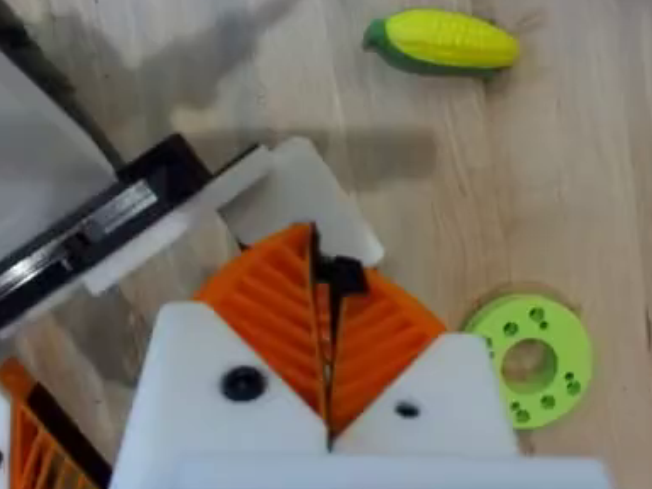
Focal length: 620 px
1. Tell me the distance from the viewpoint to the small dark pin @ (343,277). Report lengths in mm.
178
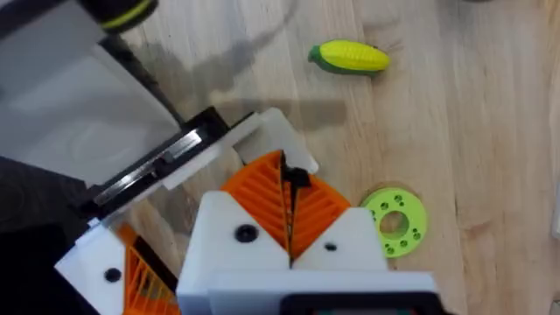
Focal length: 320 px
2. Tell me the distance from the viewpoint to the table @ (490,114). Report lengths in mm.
408
